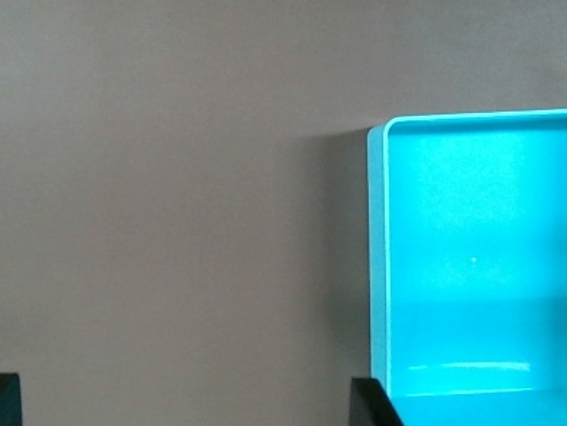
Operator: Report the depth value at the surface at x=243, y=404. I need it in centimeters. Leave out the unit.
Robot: 63.6
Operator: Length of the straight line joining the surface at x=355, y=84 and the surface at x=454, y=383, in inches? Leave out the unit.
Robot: 13.7
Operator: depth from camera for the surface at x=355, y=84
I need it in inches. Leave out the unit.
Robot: 23.2
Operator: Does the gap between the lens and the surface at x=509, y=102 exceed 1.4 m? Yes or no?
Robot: No
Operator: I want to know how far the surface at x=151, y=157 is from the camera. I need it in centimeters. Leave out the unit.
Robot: 58.0
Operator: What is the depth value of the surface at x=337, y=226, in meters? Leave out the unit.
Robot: 0.612
